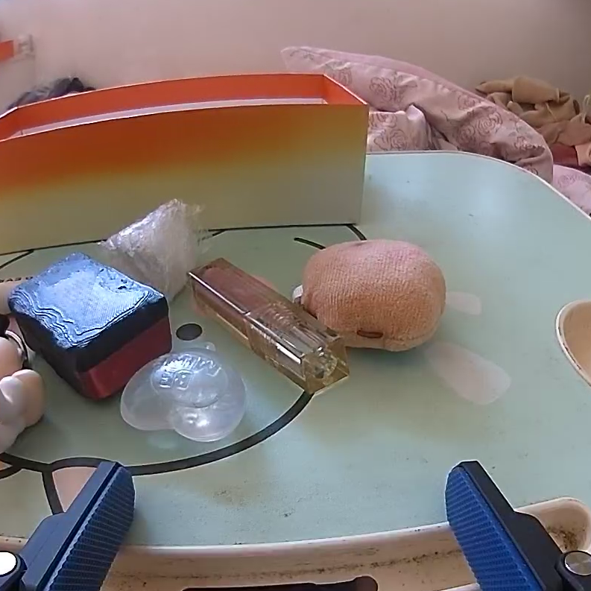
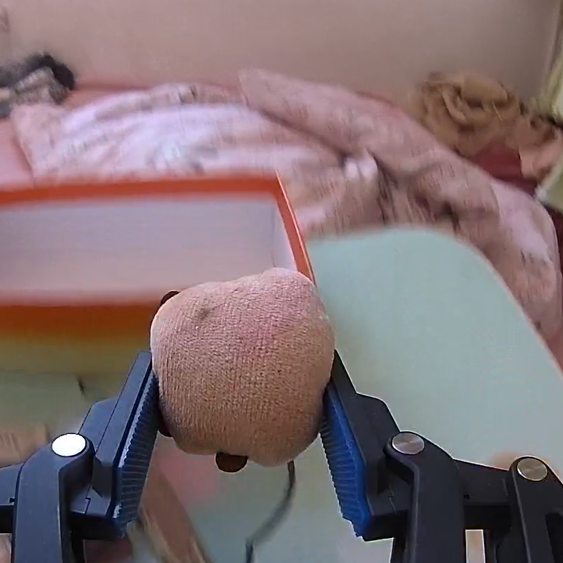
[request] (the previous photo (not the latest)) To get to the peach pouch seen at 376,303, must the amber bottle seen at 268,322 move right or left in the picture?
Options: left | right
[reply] right
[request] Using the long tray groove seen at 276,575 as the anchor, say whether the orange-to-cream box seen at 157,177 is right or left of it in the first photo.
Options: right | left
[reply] left
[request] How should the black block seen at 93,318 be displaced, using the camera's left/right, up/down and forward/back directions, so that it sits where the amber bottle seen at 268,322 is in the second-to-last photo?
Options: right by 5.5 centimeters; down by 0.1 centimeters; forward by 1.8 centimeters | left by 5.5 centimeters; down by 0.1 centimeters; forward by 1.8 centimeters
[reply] right by 5.5 centimeters; down by 0.1 centimeters; forward by 1.8 centimeters
